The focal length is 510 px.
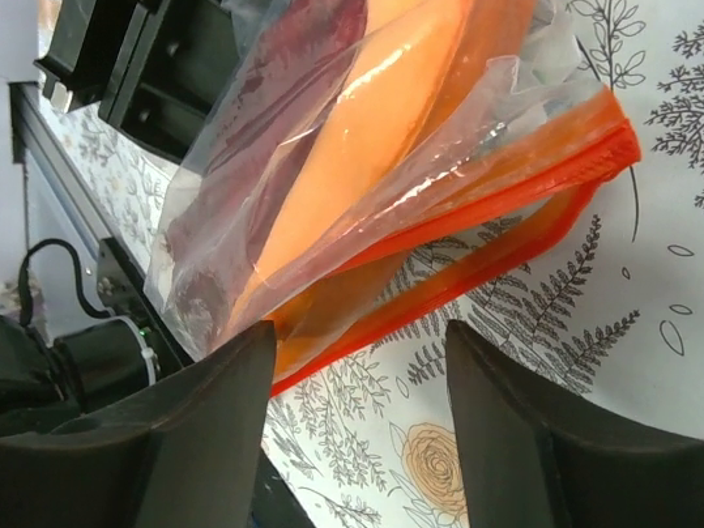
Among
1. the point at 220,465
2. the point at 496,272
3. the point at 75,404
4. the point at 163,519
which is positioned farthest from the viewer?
the point at 75,404

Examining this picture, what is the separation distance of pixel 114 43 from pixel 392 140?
12.1cm

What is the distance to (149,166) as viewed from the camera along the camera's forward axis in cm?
33.6

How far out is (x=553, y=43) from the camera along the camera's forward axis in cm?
13.3

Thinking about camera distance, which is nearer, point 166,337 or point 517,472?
point 517,472

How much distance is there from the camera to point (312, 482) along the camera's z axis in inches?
10.92

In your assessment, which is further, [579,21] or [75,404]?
[75,404]

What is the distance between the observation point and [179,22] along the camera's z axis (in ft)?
0.57

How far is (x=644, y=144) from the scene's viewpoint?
0.13 m

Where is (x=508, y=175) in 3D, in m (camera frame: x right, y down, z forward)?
(0.031, -0.017, 0.101)

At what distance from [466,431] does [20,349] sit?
0.31m

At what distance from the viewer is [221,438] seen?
0.317 ft

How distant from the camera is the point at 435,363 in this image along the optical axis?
0.641 ft

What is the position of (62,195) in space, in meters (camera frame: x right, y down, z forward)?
(-0.271, -0.064, 0.483)

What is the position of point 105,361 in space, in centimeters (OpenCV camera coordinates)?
(-16.6, 6.6, 34.7)

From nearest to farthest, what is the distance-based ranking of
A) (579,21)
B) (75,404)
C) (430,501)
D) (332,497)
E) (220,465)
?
(220,465) → (579,21) → (430,501) → (332,497) → (75,404)

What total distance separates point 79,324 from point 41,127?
0.651 ft

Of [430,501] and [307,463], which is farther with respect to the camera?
[307,463]

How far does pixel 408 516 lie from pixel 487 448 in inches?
5.92

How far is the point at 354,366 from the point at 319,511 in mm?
104

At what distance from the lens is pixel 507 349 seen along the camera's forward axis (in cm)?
17.1

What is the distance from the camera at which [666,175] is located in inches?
4.96
